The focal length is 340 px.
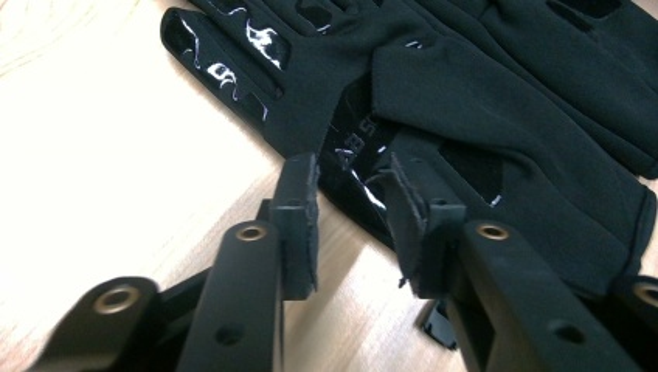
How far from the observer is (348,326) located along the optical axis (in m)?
0.111

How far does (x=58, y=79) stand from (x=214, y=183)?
67mm

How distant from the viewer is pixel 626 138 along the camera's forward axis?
0.566 ft

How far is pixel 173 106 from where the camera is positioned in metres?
0.123

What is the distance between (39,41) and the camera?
121mm

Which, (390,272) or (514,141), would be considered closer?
(390,272)

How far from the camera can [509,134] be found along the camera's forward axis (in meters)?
0.151

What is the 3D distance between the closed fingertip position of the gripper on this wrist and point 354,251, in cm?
2.2

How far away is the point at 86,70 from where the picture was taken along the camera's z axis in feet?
0.396

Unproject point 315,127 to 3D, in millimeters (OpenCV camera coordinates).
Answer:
(-5, -21, 120)

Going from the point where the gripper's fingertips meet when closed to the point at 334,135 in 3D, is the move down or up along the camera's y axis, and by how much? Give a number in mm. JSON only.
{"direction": "up", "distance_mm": 20}

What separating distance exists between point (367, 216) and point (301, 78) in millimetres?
59

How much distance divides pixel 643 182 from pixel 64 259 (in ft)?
0.817

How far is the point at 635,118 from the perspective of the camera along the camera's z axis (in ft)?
0.581

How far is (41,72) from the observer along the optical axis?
117 mm

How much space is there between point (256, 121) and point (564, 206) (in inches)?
5.22

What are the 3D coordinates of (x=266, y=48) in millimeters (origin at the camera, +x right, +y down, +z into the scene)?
(-25, -54, 131)

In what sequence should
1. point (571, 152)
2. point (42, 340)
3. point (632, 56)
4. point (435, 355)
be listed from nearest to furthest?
1. point (42, 340)
2. point (435, 355)
3. point (571, 152)
4. point (632, 56)

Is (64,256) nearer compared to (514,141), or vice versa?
(64,256)

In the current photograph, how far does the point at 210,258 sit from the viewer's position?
0.357 feet

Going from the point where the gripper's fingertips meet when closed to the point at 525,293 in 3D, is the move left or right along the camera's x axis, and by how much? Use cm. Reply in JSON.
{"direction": "right", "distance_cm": 2.2}

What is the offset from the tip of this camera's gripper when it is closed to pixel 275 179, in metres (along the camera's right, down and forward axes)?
(-0.029, -0.005, 0.010)

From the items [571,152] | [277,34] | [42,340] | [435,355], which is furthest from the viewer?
[571,152]

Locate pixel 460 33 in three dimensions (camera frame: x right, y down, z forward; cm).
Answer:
(6.9, -8.1, 17.6)

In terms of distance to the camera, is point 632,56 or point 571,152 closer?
point 571,152

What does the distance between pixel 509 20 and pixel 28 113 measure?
223mm

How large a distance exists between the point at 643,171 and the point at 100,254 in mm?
240
